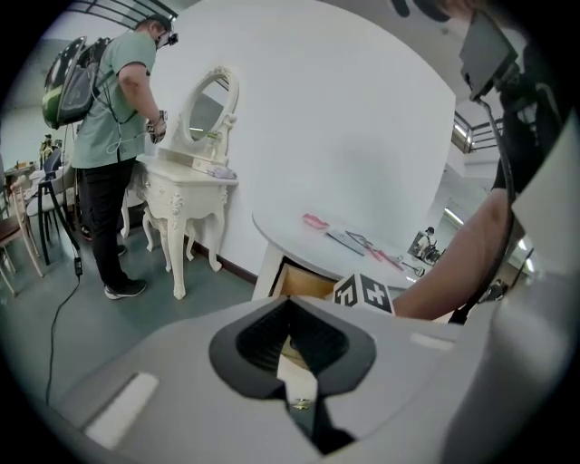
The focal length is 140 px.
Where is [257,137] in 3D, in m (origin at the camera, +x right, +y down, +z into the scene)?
(-0.195, -0.606, 0.764)

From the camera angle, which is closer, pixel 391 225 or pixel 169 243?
pixel 169 243

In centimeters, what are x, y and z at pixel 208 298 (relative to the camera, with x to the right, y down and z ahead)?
(-56.5, 47.7, 83.9)

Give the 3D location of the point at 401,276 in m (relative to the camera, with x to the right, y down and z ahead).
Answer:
(0.345, 0.137, 0.335)

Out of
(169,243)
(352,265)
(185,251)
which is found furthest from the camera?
(185,251)

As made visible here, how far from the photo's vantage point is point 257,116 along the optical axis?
0.722 meters

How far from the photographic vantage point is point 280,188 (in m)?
0.831

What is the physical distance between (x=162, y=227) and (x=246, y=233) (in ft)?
1.904

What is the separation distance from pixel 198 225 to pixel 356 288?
1285 mm

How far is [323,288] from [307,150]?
0.728m

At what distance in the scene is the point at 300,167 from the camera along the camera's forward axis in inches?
30.15

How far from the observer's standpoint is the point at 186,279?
88.8cm

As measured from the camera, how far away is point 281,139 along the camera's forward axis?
73.9cm

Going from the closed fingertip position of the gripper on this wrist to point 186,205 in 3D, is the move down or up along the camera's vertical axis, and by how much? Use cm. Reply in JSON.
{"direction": "up", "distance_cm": 18.5}

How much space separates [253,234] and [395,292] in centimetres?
87.8

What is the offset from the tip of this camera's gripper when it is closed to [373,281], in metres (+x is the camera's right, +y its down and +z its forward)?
(0.118, 0.020, 0.066)

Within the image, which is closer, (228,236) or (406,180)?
(406,180)

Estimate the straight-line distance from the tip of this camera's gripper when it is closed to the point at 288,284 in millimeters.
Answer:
360

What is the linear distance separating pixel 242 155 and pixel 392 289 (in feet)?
3.350

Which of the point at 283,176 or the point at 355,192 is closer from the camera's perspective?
the point at 355,192

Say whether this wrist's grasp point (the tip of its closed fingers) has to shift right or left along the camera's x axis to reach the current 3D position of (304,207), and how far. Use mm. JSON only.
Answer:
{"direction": "right", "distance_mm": 94}

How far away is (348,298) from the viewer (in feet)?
0.542

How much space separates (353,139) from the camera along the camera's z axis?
2.121ft

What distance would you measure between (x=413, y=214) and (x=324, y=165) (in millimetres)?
634

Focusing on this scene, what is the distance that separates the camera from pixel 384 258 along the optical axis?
0.428m

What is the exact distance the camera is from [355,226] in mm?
786

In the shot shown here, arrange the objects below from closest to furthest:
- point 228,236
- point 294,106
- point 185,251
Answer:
point 294,106, point 228,236, point 185,251
